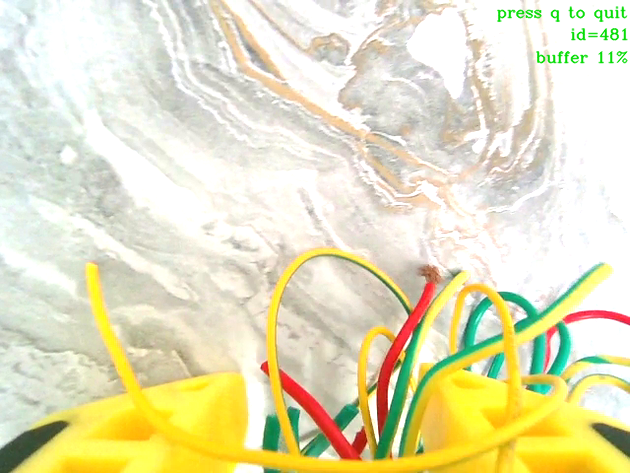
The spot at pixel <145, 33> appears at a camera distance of 6.3 cm.
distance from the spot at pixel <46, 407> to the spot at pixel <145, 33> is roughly 6.6 cm
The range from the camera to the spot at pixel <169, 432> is 6.1 cm.
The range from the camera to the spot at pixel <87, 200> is 6.4 cm.
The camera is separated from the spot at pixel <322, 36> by 7.7 cm.
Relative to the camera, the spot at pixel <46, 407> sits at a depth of 6.7 cm.
